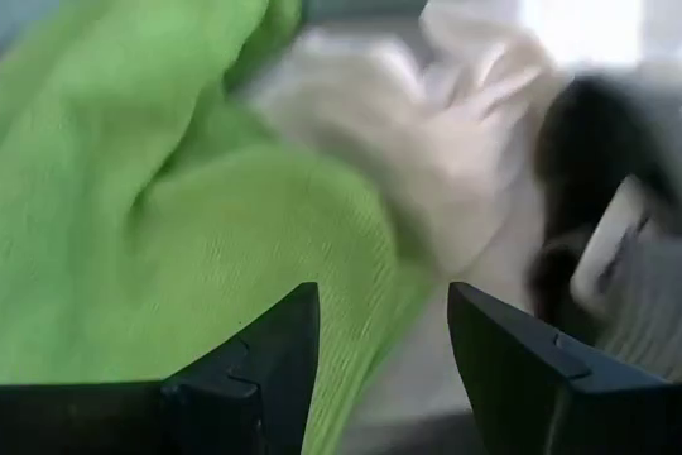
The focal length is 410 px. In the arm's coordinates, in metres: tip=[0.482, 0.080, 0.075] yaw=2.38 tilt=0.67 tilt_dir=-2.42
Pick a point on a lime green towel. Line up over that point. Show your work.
Lime green towel: pixel (138, 220)
Spot straight below the gripper: (372, 313)
Error right in the picture ~ -0.091 m
Error up in the picture ~ 0.038 m
Picture right, in the arm's axes = (cos(yaw), sin(yaw)) = (cos(2.38), sin(2.38)) = (-0.724, 0.690)
Picture up, in the arm's axes = (-sin(yaw), cos(yaw)) = (-0.690, -0.724)
Move = error right * picture right + error up * picture up = -0.091 * (-0.724, 0.690) + 0.038 * (-0.690, -0.724) = (0.040, -0.090) m
Goal = tip + move = (0.482, 0.080) + (0.040, -0.090) = (0.522, -0.010) m
Distance to move = sqrt(0.040**2 + (-0.090)**2) = 0.098 m
Lined up before moving (within 0.02 m)? 0.098 >= 0.02, so no
